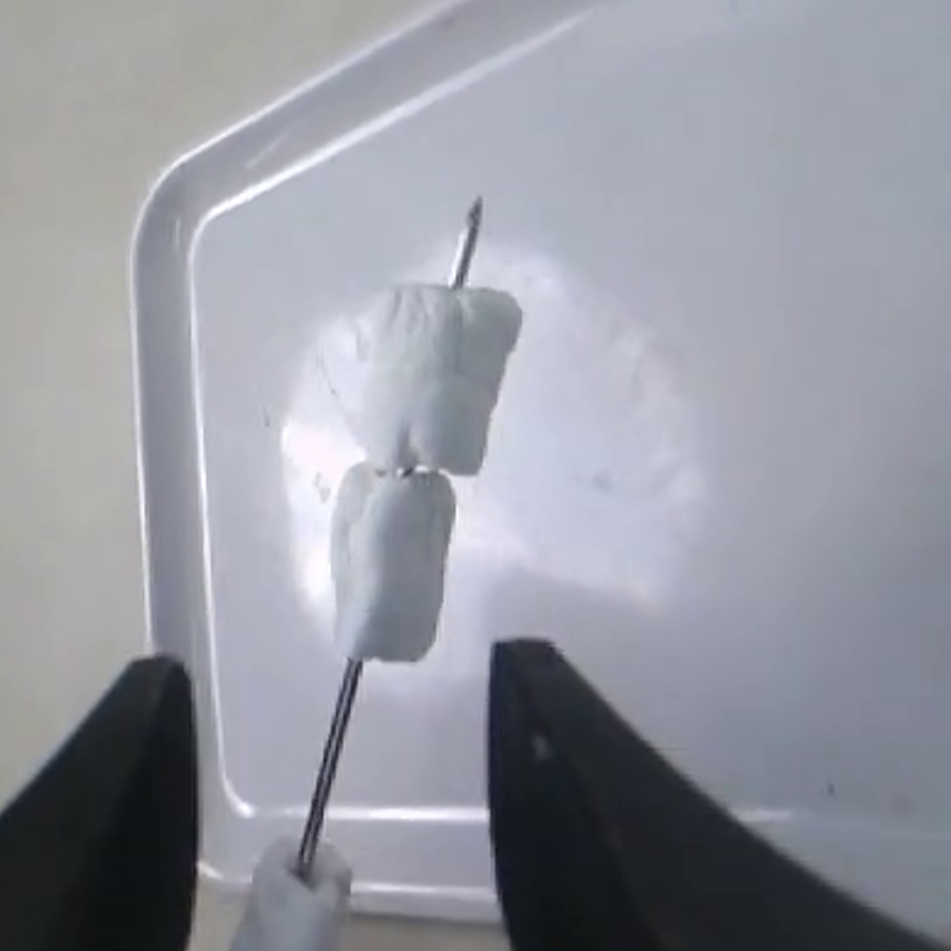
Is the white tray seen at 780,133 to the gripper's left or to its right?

Right

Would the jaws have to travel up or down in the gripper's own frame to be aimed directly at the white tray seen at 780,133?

Up

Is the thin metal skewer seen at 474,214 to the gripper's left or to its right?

Right

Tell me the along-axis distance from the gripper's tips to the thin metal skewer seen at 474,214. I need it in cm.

17 cm

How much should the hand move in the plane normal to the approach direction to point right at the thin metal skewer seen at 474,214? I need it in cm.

Right: 3 cm; up: 2 cm

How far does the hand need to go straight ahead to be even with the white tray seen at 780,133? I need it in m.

0.13 m

